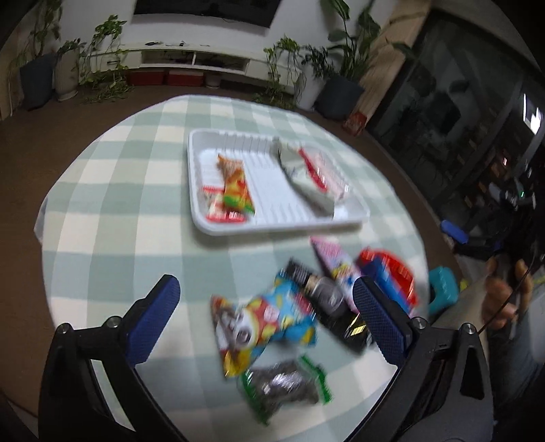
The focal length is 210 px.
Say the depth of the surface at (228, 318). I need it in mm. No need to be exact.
roughly 168 mm
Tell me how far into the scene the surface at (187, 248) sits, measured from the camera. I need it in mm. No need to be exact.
roughly 227 mm
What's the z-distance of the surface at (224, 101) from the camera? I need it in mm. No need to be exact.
roughly 474 mm
